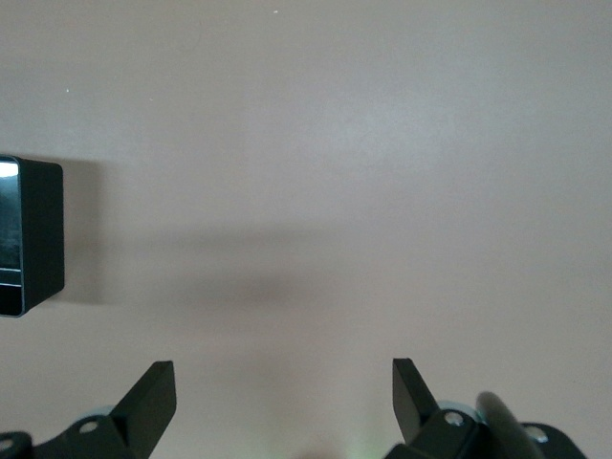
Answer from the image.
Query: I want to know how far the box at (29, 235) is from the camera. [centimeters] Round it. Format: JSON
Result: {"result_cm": 55}
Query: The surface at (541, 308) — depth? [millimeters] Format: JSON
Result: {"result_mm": 623}
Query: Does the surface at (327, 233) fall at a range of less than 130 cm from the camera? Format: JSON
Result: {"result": true}
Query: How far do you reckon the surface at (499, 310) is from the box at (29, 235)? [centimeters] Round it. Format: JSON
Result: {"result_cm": 76}
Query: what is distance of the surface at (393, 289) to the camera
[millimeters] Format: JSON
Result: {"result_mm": 631}
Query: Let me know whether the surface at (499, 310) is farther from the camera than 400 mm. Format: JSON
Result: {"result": true}
